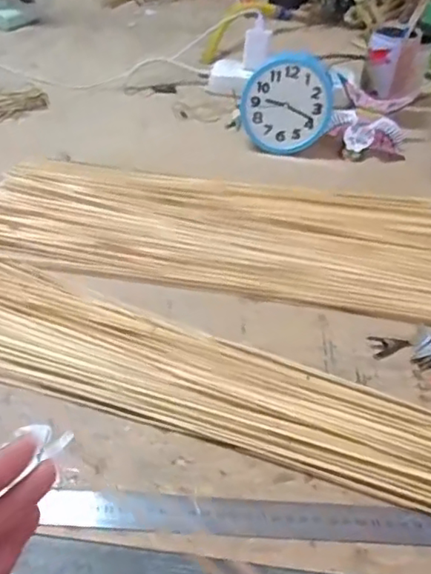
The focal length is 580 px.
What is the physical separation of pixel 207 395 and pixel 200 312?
0.11 m

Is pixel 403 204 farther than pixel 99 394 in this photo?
Yes

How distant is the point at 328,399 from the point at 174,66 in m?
0.71

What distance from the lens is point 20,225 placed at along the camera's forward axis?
636 millimetres

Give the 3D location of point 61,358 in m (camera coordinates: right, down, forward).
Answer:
(-0.138, 0.064, 0.502)

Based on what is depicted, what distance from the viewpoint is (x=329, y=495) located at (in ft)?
1.38

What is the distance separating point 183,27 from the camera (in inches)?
48.64

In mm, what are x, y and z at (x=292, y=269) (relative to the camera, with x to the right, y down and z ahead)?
(78, -17, 611)

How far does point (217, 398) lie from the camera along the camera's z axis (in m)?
0.48

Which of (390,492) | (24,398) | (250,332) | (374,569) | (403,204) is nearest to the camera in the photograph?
(374,569)

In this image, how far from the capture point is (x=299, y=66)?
0.78 metres

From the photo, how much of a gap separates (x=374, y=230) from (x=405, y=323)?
12.1 cm

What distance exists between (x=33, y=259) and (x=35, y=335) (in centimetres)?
10.9

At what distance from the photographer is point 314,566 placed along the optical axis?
0.38 m

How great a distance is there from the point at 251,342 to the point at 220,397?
0.08 meters

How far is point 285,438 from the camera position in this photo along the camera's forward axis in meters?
0.45

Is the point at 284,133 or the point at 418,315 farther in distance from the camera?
the point at 284,133

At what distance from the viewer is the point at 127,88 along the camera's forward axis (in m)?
0.97

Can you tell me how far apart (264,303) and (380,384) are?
136mm

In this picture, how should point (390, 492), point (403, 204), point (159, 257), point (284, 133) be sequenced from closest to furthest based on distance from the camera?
point (390, 492) < point (159, 257) < point (403, 204) < point (284, 133)

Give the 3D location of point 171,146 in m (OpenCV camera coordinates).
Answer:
(-0.063, -0.196, 0.836)

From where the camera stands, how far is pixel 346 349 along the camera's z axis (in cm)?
54.1

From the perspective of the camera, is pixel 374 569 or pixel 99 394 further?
pixel 99 394
